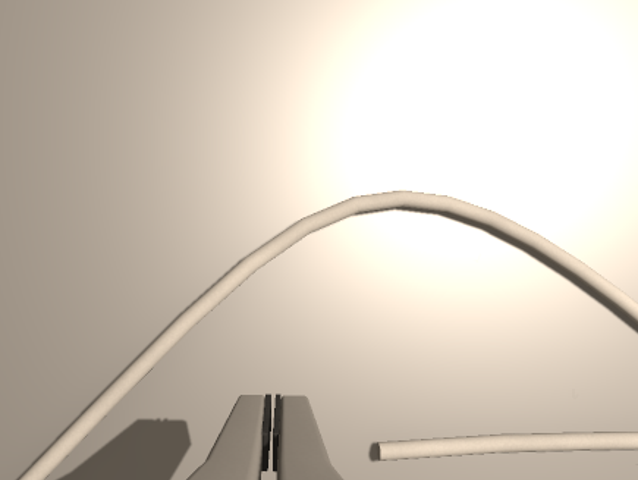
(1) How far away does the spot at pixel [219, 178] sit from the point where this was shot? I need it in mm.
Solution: The camera is 208mm from the spot at pixel [219, 178].
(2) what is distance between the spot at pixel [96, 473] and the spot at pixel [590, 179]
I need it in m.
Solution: About 0.209m.
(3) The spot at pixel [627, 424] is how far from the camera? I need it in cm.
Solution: I'd estimate 22.7cm.
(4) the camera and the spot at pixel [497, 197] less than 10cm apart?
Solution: nope
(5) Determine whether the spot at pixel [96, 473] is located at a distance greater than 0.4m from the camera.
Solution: nope
